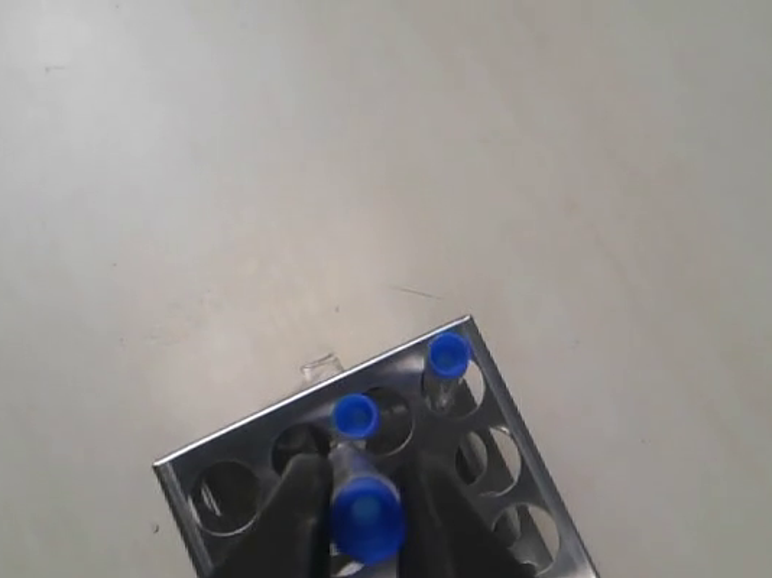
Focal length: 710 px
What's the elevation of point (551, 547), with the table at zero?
8.4 centimeters

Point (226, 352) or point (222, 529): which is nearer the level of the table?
Point (226, 352)

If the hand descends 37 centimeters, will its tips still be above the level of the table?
No

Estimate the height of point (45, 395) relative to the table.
0.0 centimeters

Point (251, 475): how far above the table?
8.5 centimeters

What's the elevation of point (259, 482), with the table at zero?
8.7 centimeters

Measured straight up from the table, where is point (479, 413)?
8.8 centimeters

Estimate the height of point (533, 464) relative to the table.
8.7 centimeters

